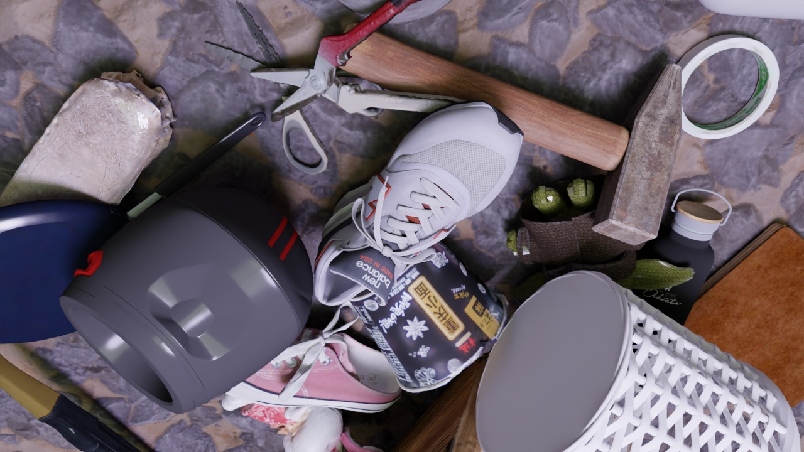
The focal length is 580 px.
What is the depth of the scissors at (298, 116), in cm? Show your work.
Edges: (236, 2), (380, 112)
True size across the line of sight: about 16.4 cm
Apparent size = sqrt((380 - 236)^2 + (112 - 2)^2) = 181 px
Depth = focal length * true size / apparent size = 580 * 16.4 / 181 = 52.6 cm
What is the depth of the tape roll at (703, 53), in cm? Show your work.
Edges: (727, 34), (727, 137)
True size across the line of sight: about 9.4 cm
Apparent size = 137 - 34 = 103 px
Depth = focal length * true size / apparent size = 580 * 9.4 / 103 = 52.9 cm
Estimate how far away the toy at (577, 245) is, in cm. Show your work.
Edges: (511, 289), (694, 273)
True size across the line of sight: about 17.9 cm
Apparent size = sqrt((694 - 511)^2 + (289 - 273)^2) = 184 px
Depth = focal length * true size / apparent size = 580 * 17.9 / 184 = 56.4 cm
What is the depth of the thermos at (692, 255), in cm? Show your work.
Edges: (710, 190), (652, 305)
True size across the line of sight: about 13.7 cm
Apparent size = sqrt((710 - 652)^2 + (305 - 190)^2) = 129 px
Depth = focal length * true size / apparent size = 580 * 13.7 / 129 = 61.6 cm
